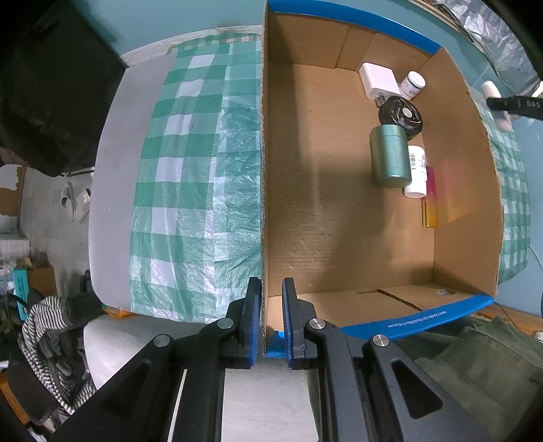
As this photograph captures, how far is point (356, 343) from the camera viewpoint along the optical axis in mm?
70

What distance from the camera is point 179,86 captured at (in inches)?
8.62

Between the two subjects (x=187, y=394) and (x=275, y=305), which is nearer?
(x=187, y=394)

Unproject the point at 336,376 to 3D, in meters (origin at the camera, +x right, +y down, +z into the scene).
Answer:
(0.021, 0.046, 0.050)

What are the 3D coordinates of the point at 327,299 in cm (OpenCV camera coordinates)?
(5.6, 6.8, 18.9)

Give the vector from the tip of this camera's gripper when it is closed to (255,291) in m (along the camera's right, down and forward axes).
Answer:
(-0.007, -0.003, -0.028)

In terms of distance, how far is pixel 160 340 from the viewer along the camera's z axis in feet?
0.211

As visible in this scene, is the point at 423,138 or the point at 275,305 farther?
the point at 423,138

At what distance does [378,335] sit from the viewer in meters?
0.066

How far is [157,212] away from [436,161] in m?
0.352

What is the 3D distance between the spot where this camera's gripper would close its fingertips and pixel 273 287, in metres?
0.083

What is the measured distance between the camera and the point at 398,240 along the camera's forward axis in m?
0.211

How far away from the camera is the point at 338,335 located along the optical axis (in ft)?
0.229

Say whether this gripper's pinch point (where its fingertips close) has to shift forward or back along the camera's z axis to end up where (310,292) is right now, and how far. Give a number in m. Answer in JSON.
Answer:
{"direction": "forward", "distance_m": 0.079}

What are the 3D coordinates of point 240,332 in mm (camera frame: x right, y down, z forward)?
(-12, 42, 76)

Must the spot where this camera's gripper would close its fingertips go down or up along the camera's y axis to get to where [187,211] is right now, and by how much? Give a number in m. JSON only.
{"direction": "up", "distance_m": 0.053}

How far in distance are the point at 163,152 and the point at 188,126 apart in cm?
4.3

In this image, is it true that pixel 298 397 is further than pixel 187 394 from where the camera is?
Yes

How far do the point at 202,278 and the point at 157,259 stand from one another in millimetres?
60

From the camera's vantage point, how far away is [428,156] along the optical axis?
0.210 metres

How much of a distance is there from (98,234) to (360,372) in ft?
1.024

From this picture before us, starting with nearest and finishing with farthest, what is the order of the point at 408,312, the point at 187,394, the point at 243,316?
the point at 187,394, the point at 243,316, the point at 408,312

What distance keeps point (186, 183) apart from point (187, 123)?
0.258 feet

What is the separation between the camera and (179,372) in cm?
6.2

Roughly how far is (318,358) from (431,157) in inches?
11.05

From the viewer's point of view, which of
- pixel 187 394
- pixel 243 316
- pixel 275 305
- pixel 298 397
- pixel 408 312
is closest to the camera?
pixel 187 394

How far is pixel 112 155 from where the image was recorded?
0.216m
